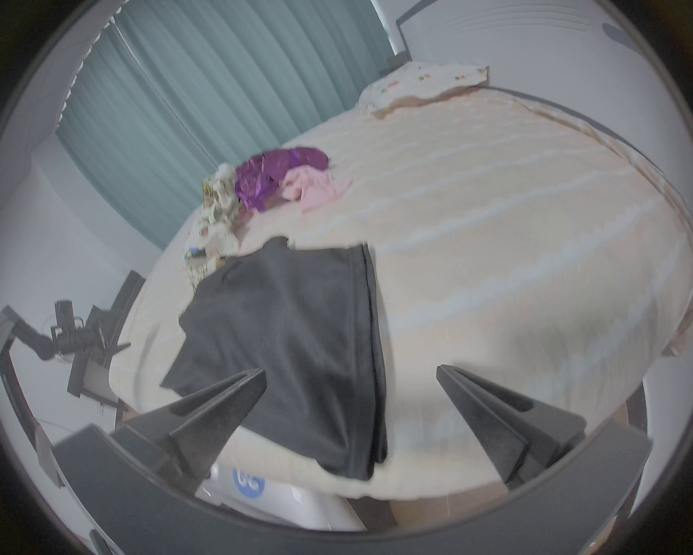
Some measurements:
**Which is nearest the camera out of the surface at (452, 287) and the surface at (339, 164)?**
the surface at (452, 287)

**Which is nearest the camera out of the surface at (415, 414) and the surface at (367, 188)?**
the surface at (415, 414)

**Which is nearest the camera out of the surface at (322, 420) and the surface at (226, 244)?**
the surface at (322, 420)

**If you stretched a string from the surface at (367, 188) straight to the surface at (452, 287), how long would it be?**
approximately 19.9 centimetres

